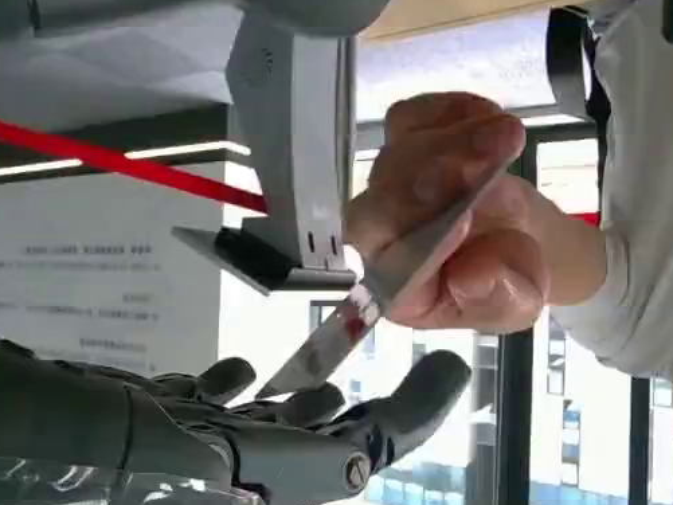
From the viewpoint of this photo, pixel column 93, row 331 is 12.4 feet away.
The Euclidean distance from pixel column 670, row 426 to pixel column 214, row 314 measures 8.2 feet.
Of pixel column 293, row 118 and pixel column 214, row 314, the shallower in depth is pixel column 293, row 118.
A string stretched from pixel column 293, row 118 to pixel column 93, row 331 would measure 9.8 feet.
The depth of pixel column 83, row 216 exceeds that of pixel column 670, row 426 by 3.2 feet.
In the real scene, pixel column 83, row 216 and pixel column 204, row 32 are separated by 6.4 feet, point to point.
